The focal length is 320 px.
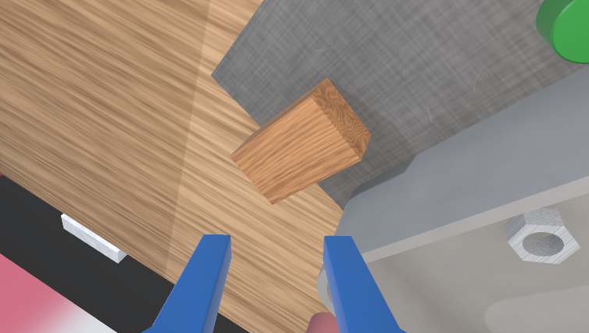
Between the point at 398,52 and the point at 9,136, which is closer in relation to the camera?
the point at 398,52

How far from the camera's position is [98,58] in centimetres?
29.9

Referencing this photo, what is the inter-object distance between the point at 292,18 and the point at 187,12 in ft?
0.285

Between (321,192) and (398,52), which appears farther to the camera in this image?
(321,192)

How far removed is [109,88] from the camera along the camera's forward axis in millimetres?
317

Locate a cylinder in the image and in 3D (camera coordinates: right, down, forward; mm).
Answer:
(579,20), at (117, -60, 138)

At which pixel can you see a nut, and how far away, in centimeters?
(541, 245), 22.5 centimeters

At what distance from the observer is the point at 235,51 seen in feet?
0.789

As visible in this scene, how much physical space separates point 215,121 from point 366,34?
151 mm

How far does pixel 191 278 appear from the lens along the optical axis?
8.2cm

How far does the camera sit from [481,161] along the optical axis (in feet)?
0.569

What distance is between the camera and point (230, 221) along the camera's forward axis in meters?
0.361

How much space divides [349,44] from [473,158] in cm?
10.1

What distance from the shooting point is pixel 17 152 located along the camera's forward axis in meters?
0.465

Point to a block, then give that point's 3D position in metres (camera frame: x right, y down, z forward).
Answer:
[303,144], at (0.006, -0.015, 0.220)

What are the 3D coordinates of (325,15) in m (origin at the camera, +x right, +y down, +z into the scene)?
(0.020, -0.095, 0.204)

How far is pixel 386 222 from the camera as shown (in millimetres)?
193

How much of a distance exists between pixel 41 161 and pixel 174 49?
1.106ft

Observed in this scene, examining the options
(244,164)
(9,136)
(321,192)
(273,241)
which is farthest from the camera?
(9,136)

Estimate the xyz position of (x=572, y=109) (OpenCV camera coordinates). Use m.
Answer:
(0.128, -0.027, 0.155)
